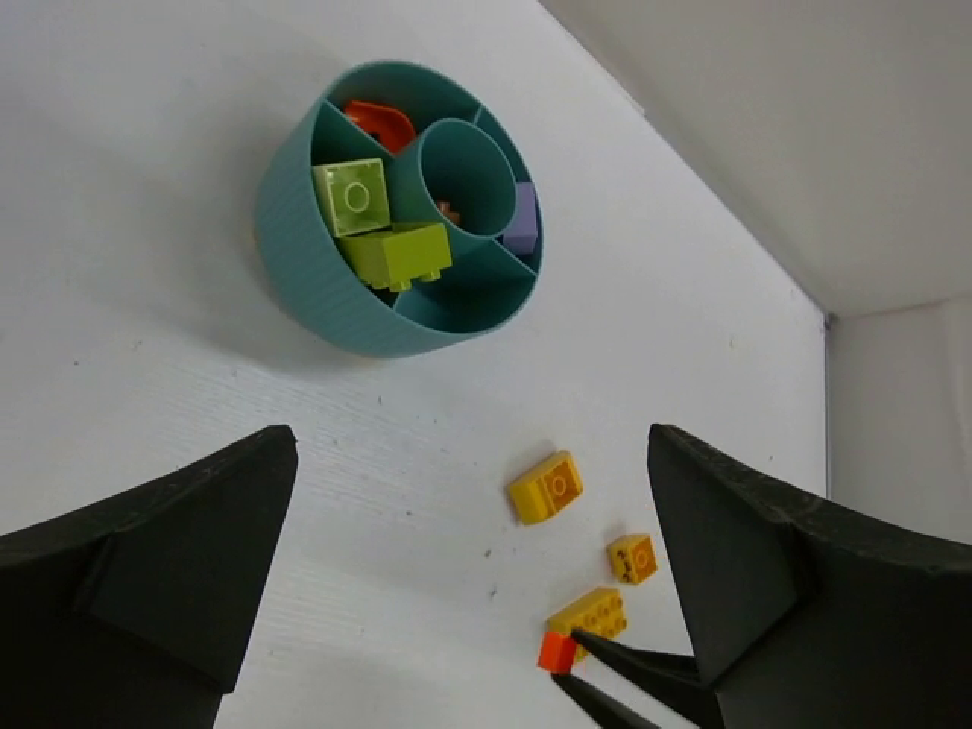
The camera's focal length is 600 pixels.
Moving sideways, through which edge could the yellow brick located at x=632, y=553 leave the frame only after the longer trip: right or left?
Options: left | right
left
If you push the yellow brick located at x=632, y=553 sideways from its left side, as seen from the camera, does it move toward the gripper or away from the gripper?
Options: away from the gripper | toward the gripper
away from the gripper
